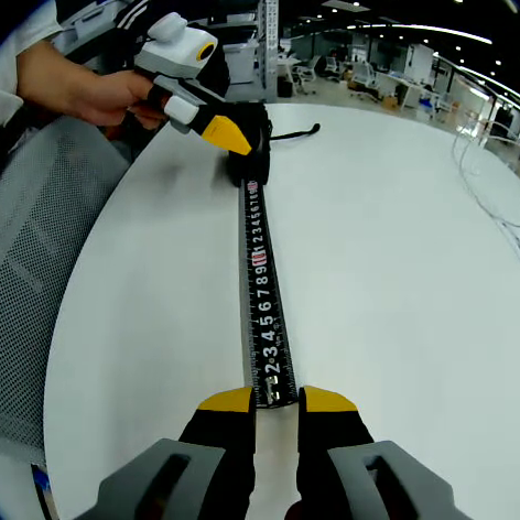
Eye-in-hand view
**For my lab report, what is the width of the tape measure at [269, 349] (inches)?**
0.9 inches

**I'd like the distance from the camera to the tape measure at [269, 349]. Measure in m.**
0.122 meters

